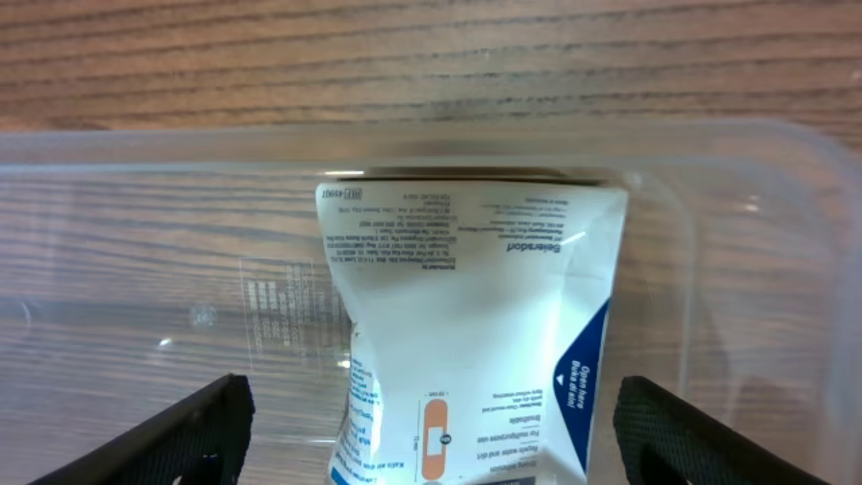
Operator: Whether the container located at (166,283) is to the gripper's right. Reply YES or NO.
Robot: NO
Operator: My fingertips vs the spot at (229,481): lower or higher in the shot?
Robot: In the shot, the fingertips appear higher than the spot at (229,481).
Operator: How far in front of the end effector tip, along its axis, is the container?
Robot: Still 8.1 cm.
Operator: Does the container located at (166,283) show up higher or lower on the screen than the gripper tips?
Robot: The container located at (166,283) is higher in the shot.
